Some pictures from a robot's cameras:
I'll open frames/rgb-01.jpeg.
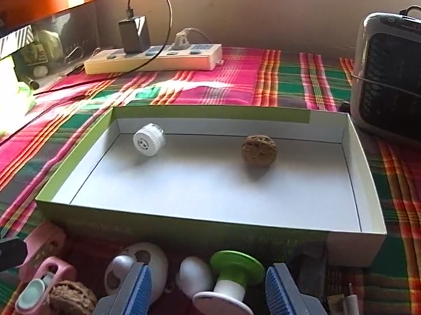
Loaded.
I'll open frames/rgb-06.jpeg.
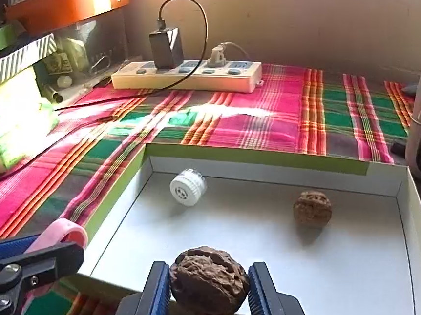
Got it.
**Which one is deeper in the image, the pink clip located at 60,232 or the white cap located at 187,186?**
white cap

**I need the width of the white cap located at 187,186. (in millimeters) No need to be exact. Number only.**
30

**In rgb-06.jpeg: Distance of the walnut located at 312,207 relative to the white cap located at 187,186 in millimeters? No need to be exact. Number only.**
98

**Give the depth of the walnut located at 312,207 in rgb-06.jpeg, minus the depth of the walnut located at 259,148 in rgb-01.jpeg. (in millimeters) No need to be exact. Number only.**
-33

